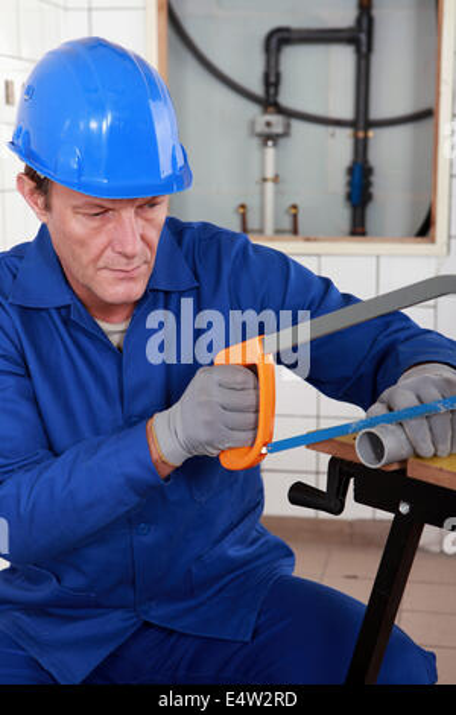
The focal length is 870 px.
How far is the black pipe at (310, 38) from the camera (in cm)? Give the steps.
Endpoints: (263, 43), (357, 43)
Physical size ≈ 31.7 cm
Size in pixels = 357 − 263 = 94 px
Distance = focal length × physical size ÷ size in pixels = 870 × 31.7 ÷ 94 = 293.4 cm
